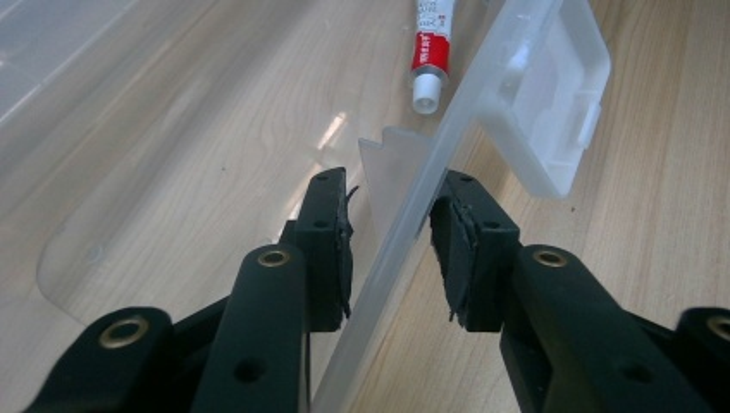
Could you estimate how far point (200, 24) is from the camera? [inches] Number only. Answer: 10.0
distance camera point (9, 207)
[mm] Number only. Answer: 201
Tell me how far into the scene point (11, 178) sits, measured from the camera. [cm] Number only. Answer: 21.0
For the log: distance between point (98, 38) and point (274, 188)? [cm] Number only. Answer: 18.2
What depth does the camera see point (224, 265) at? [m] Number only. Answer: 0.179
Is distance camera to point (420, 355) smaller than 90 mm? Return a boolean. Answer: false
